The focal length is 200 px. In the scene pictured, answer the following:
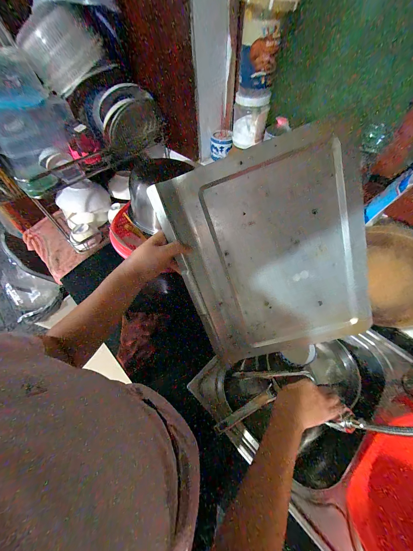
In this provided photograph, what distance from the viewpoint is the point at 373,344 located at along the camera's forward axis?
572mm

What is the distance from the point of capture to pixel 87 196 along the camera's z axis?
0.825 metres

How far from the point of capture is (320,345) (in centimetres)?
63.3

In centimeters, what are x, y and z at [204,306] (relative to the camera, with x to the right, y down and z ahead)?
(-0.4, 6.4, 42.1)

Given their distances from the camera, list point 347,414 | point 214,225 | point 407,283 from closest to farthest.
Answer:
point 214,225, point 347,414, point 407,283

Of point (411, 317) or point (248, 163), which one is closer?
point (248, 163)

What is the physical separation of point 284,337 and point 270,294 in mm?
110

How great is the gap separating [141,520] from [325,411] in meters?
0.336

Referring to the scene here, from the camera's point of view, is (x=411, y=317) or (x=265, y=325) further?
(x=411, y=317)

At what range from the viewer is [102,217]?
87.6 cm

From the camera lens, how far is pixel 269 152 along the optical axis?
0.307m

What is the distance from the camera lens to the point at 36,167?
25.50 inches

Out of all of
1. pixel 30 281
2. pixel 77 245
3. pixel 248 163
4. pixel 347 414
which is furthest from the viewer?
pixel 30 281

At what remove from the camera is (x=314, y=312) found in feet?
1.366

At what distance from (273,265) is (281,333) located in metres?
0.157

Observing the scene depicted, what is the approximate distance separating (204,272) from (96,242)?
0.598 m

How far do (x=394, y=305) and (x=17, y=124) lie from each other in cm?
108.7

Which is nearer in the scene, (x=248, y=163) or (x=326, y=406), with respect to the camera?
(x=248, y=163)

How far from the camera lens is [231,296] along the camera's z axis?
16.47 inches

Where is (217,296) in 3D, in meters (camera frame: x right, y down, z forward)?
(0.023, 0.043, 0.417)

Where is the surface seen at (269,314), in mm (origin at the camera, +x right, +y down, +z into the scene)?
(131, 82, 428)

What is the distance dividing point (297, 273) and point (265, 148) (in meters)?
0.224

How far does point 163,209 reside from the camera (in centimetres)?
34.2
